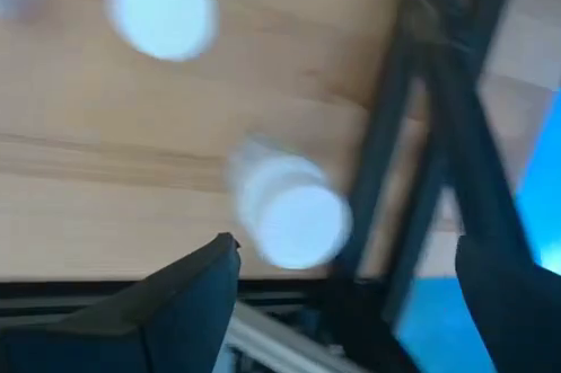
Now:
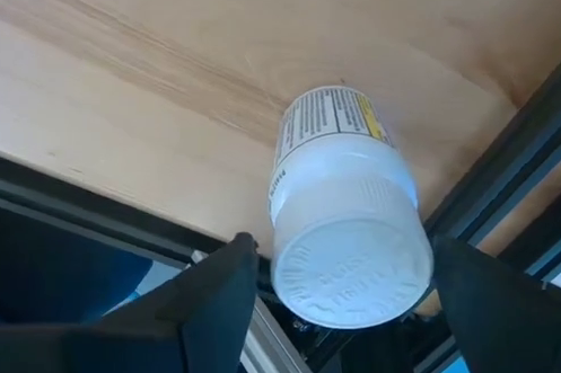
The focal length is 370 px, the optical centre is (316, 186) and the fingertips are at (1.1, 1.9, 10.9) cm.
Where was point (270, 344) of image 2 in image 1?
[285, 339]
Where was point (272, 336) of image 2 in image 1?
[287, 334]
